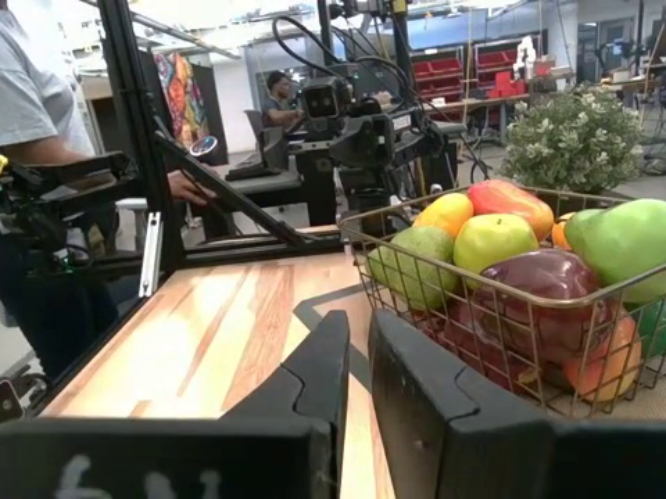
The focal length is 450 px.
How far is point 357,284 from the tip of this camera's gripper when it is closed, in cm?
49.4

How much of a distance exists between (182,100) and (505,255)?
231.3 cm

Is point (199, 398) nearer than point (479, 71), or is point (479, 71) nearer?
point (199, 398)

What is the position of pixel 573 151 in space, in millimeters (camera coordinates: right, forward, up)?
(304, 584, 123)

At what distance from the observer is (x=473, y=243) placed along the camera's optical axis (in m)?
0.36

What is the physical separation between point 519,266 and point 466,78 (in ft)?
12.03

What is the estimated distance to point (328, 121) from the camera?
0.60 meters

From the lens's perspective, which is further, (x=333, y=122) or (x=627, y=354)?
(x=333, y=122)

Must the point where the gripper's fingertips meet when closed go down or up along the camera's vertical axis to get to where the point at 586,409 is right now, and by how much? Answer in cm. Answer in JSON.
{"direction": "down", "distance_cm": 9.7}

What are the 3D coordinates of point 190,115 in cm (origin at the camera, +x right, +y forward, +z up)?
(-75.6, 237.1, 71.0)

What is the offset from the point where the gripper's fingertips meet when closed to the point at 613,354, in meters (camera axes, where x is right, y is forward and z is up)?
(0.183, 0.200, -0.051)

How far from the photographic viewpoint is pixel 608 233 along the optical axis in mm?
317

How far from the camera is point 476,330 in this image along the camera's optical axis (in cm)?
33.7

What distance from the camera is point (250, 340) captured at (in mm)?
484

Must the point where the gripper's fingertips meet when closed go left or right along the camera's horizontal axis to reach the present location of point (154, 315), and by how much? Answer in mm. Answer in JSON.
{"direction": "left", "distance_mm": 231}

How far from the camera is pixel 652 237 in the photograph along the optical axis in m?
0.31

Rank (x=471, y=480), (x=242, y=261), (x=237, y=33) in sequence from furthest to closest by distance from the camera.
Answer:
(x=237, y=33) > (x=242, y=261) > (x=471, y=480)

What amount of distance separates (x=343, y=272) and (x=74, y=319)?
52.8cm

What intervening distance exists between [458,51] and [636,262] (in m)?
3.85

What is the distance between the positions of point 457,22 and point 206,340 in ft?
12.92

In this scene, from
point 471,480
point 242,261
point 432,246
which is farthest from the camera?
point 242,261

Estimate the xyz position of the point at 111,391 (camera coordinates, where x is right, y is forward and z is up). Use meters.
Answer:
(-0.207, 0.411, -0.133)

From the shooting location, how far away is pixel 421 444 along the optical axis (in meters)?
0.08

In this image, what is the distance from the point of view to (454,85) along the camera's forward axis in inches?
146.61

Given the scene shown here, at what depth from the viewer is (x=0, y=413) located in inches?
14.62

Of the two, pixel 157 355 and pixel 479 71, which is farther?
pixel 479 71

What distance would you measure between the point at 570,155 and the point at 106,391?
60.0cm
